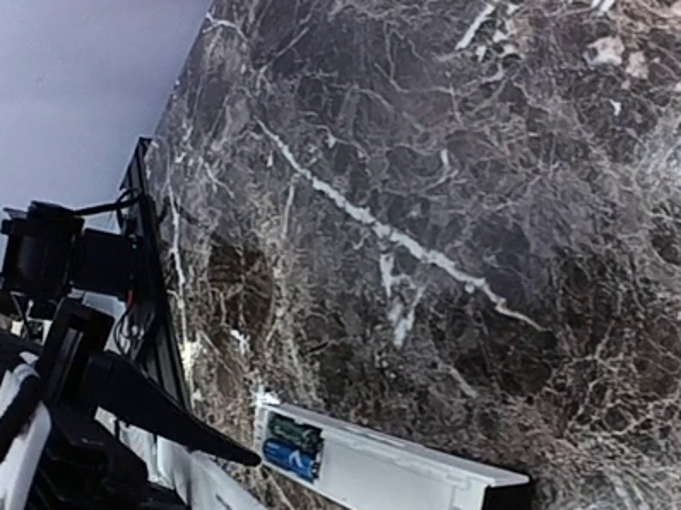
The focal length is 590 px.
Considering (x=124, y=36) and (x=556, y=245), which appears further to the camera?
(x=124, y=36)

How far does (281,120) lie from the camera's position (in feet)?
1.243

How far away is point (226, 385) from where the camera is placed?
366mm

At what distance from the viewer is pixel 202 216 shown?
46.2 centimetres

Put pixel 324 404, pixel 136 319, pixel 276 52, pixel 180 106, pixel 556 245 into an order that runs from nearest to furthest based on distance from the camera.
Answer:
1. pixel 556 245
2. pixel 324 404
3. pixel 276 52
4. pixel 136 319
5. pixel 180 106

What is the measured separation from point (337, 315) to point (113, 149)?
539 mm

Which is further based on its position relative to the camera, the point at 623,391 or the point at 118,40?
the point at 118,40

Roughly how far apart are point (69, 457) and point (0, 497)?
0.091ft

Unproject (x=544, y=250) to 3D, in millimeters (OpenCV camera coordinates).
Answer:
(70, -2, 192)

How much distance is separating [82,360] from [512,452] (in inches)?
6.16

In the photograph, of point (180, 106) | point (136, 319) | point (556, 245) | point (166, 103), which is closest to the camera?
point (556, 245)

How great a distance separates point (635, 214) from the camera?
165 mm

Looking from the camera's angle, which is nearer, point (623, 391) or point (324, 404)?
point (623, 391)

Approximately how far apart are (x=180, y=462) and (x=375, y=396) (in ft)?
0.287

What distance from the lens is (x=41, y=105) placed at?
632mm

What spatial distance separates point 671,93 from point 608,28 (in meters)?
0.039

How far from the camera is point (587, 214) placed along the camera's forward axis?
180mm

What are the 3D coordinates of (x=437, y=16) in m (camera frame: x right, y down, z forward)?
(0.047, -0.115, 0.265)

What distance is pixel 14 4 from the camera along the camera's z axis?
0.543 metres

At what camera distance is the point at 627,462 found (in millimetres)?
149

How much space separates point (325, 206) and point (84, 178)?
0.529 meters

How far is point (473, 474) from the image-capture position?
0.169m

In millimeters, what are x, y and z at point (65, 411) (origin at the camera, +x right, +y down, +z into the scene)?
(-80, 45, 154)
